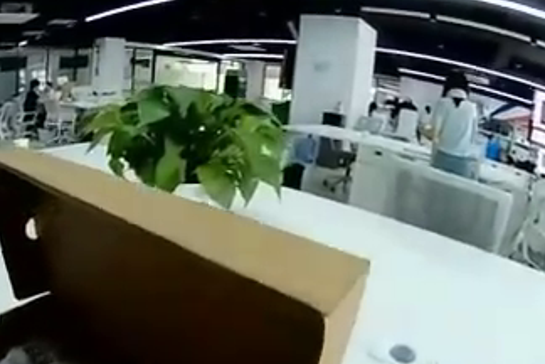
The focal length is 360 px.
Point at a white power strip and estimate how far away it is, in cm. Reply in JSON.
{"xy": [401, 356], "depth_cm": 41.2}
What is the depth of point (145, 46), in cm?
568.4
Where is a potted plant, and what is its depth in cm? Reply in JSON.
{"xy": [177, 137], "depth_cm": 57.5}
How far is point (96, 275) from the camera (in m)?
0.238
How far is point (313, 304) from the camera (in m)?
0.085
